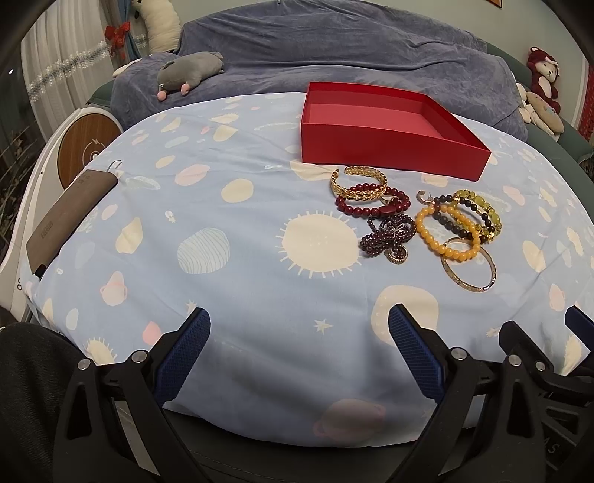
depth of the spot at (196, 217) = 20.3 centimetres
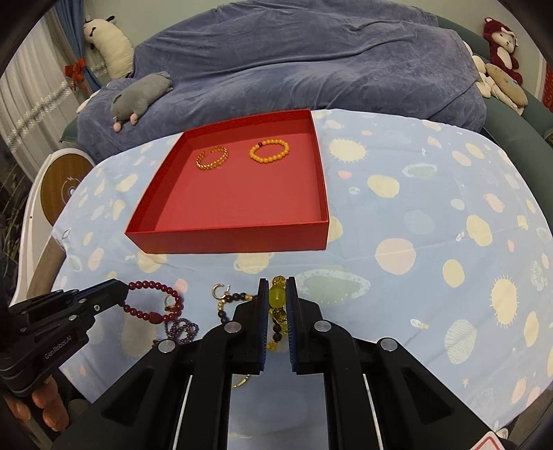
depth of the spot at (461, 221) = 20.8 centimetres
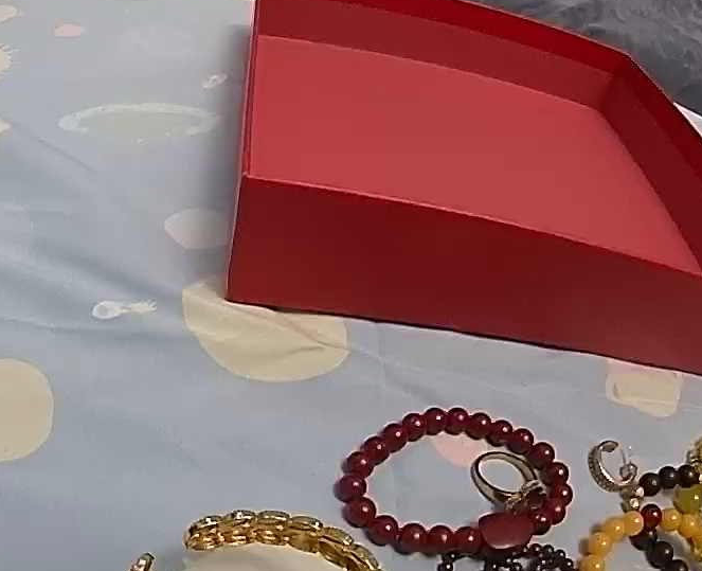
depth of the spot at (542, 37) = 39.0 centimetres
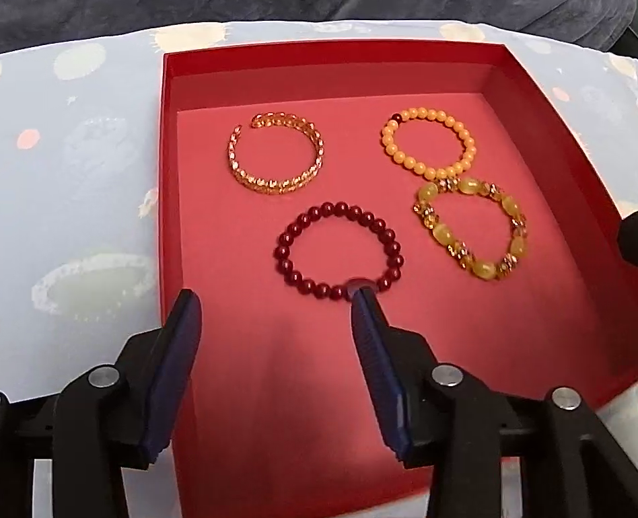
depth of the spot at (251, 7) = 62.8 centimetres
